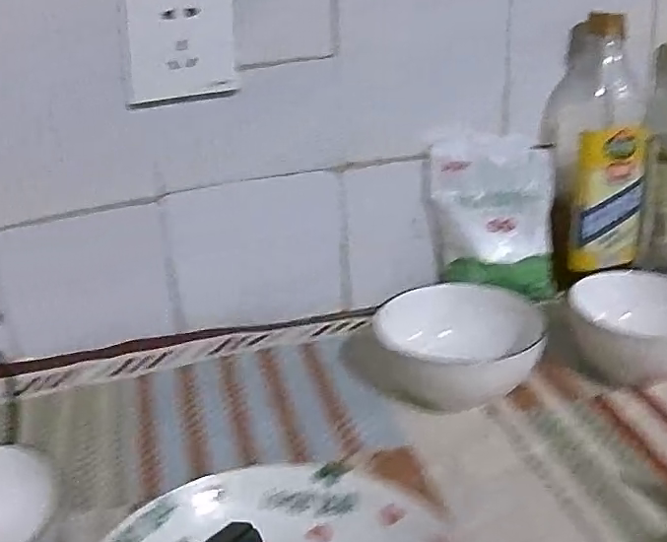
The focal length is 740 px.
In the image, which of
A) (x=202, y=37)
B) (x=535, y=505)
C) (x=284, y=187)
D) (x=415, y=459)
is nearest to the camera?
(x=535, y=505)

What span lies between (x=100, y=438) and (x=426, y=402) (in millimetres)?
240

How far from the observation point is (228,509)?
381 mm

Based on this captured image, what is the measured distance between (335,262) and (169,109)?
20.0cm

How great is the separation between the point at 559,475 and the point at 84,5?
48.2cm

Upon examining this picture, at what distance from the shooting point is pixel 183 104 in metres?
0.570

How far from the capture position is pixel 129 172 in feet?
1.901

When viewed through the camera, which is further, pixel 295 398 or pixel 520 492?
pixel 295 398

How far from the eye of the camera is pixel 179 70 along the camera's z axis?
0.552 m

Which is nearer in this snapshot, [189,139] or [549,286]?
[189,139]

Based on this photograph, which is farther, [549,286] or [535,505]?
[549,286]

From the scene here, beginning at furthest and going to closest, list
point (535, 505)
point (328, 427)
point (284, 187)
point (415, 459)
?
1. point (284, 187)
2. point (328, 427)
3. point (415, 459)
4. point (535, 505)

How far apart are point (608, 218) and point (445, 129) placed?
165 millimetres

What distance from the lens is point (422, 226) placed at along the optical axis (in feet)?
2.165

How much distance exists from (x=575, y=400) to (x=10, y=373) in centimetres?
47.0

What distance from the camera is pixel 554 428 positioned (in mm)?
481

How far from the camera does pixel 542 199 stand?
2.090 feet

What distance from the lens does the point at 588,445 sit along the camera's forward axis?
0.460 metres

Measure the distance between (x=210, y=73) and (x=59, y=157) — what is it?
0.137 meters

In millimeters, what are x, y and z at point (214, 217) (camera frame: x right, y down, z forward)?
(-100, -46, 611)

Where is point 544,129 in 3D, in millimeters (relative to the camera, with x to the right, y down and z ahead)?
(189, -133, 648)

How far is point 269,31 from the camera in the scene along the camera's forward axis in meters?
0.563

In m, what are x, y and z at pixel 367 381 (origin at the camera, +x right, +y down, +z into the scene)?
(0.026, 0.083, 0.553)
